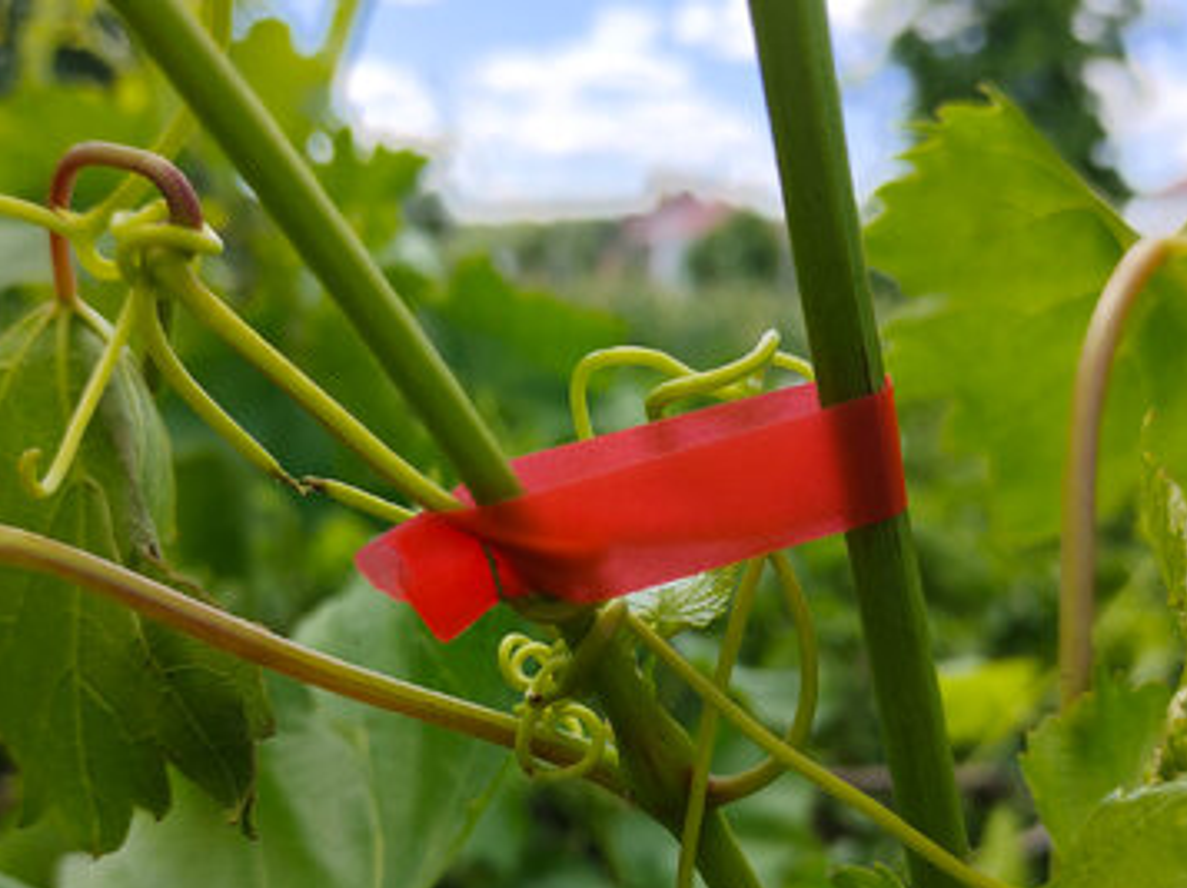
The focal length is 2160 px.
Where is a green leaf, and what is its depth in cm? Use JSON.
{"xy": [64, 633], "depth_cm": 25.9}
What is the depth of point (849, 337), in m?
0.216
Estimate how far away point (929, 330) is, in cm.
34.6
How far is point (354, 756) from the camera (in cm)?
31.4
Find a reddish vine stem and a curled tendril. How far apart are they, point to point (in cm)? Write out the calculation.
Reddish vine stem: pixel (264, 643), depth ≈ 21.8 cm
Curled tendril: pixel (683, 377), depth ≈ 23.5 cm
Offset across the image ≈ 5.1 cm
Depth offset = 23.5 - 21.8 = 1.7 cm
Total distance = √(offset across the image² + depth offset²) = √(5.1² + 1.7²) = 5.4 cm
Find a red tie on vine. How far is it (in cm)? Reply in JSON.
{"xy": [650, 503], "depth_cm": 21.4}
